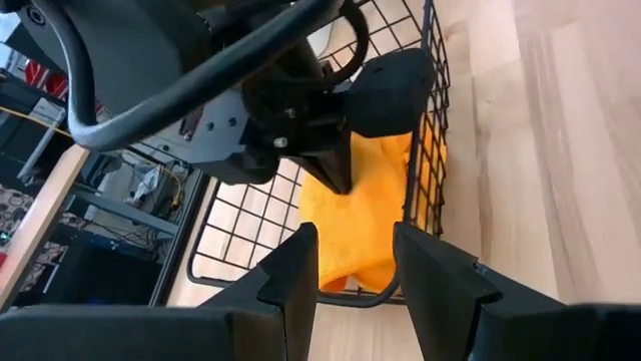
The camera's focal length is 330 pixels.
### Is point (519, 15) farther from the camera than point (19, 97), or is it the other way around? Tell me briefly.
Of point (519, 15) and point (19, 97), the one farther from the camera is point (19, 97).

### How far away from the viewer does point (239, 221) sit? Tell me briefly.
From the lens, point (239, 221) is about 19.8 in away.

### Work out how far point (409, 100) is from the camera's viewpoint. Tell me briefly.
The camera sees point (409, 100) at a depth of 7.2 in.

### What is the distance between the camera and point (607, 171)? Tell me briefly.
From the viewpoint of this photo, point (607, 171) is 9.4 in away.

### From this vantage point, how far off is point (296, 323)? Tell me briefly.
The z-distance from the camera to point (296, 323) is 2.9 in.

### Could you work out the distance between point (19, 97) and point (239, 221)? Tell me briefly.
Point (19, 97) and point (239, 221) are 125.5 in apart.

